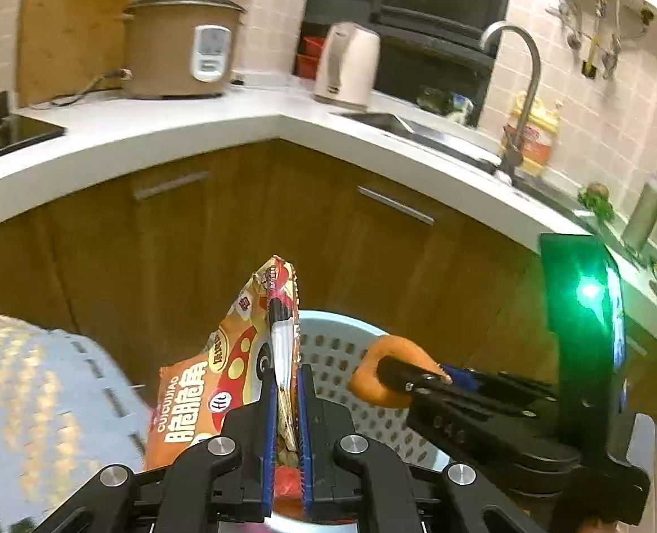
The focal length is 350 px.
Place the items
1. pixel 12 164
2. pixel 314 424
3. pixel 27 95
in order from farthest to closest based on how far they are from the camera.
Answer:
pixel 27 95 → pixel 12 164 → pixel 314 424

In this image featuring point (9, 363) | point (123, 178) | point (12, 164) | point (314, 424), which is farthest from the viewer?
point (123, 178)

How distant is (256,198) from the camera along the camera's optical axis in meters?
0.700

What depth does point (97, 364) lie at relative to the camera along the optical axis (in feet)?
0.704

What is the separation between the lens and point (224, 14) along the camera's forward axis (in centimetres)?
54.7

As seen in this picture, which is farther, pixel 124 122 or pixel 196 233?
pixel 196 233

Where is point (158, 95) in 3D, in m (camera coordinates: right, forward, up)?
(-0.337, 0.585, 0.364)

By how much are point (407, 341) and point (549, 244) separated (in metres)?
0.130

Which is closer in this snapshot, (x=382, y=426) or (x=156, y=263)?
(x=382, y=426)

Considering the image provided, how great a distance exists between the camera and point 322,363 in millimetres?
451

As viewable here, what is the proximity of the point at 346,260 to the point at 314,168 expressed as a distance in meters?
0.194

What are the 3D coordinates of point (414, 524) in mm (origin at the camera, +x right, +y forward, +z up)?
(18, 51, -48)

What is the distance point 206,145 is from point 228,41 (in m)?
0.303

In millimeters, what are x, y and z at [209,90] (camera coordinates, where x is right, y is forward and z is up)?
(-241, 638, 382)

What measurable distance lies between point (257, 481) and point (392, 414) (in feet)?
1.263

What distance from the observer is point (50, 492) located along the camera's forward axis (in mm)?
122

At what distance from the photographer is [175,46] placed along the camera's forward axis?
52.9 cm

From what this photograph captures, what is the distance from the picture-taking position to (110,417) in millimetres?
183

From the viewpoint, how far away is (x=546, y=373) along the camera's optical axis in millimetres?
549

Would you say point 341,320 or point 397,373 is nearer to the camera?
point 397,373

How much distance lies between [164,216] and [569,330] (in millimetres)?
532

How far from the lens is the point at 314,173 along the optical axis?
64.9cm

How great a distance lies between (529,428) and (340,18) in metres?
1.337
